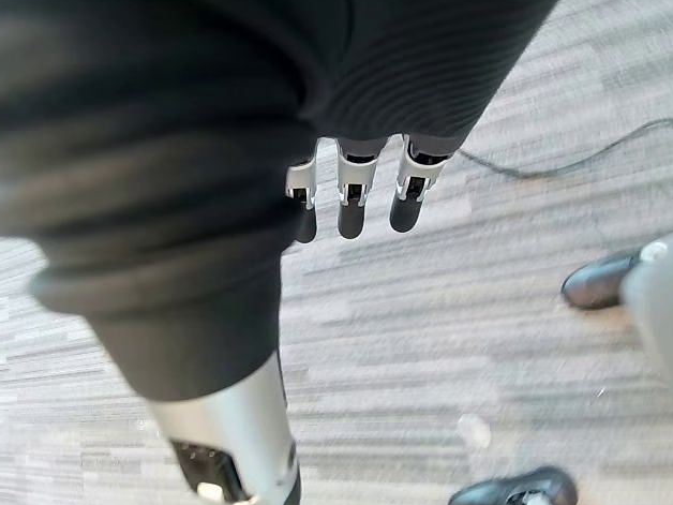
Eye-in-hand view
* **distance from camera to the spot at pixel (211, 194):** 5.0 cm
* **the spot at pixel (73, 351) depth from viewpoint:** 87.0 cm
* **distance camera to the spot at pixel (555, 190):** 50.8 cm
* **depth gap the spot at pixel (488, 211) vs the spot at pixel (475, 27):** 48.1 cm
* **direct distance the spot at pixel (570, 211)–the spot at pixel (308, 199):** 50.2 cm
* **farther target (the spot at pixel (570, 211), the spot at pixel (308, 199)):** the spot at pixel (570, 211)
